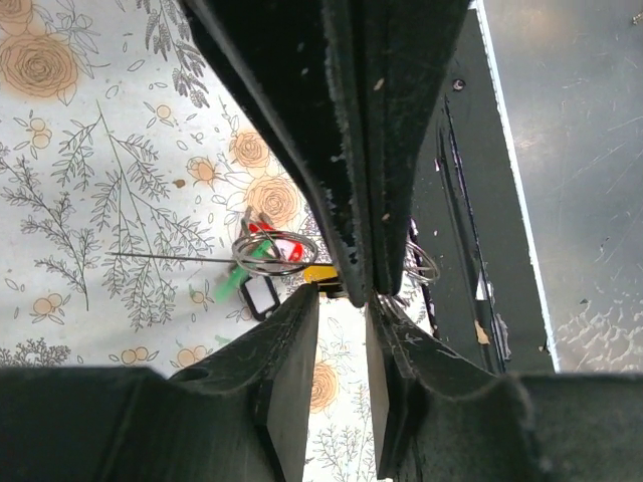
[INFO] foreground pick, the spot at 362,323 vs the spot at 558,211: the spot at 362,323
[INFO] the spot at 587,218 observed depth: 17.1 inches
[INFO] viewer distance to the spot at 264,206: 13.0 inches
